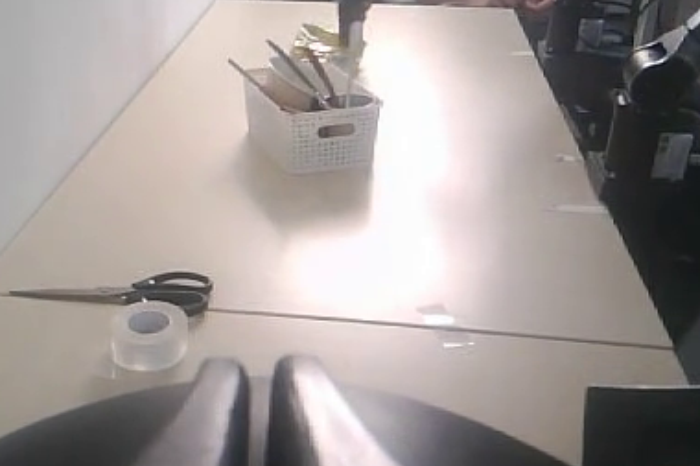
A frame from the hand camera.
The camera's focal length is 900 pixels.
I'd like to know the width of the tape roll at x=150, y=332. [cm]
Maybe 6.1 centimetres.
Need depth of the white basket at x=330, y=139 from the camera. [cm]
I'd say 104.5 centimetres.
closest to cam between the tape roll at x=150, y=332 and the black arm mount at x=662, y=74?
The tape roll sits closer.
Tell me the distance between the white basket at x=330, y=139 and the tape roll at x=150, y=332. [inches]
14.6 inches or so.
